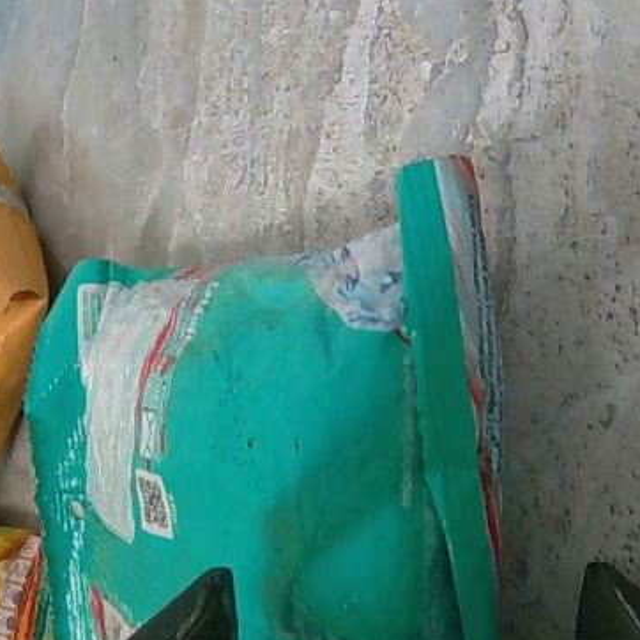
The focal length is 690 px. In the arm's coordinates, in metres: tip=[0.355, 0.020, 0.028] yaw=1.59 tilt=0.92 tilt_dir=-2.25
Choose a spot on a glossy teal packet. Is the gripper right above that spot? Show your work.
Glossy teal packet: pixel (285, 511)
Going straight down, the gripper lands at: (410, 603)
Error right in the image ≈ -0.014 m
Error up in the image ≈ 0.012 m
Image right, in the arm's axes = (cos(yaw), sin(yaw)) = (cos(1.59), sin(1.59)) = (-0.019, 1.000)
Image up, in the arm's axes = (-sin(yaw), cos(yaw)) = (-1.000, -0.019)
Move = error right × image right + error up × image up = -0.014 × (-0.019, 1.000) + 0.012 × (-1.000, -0.019) = (-0.012, -0.014) m
Goal = tip + move = (0.355, 0.020) + (-0.012, -0.014) = (0.343, 0.006) m
Length of the move = √((-0.012)² + (-0.014)²) = 0.018 m
Lined up (within 0.02 m)? 0.018 < 0.02, so yes
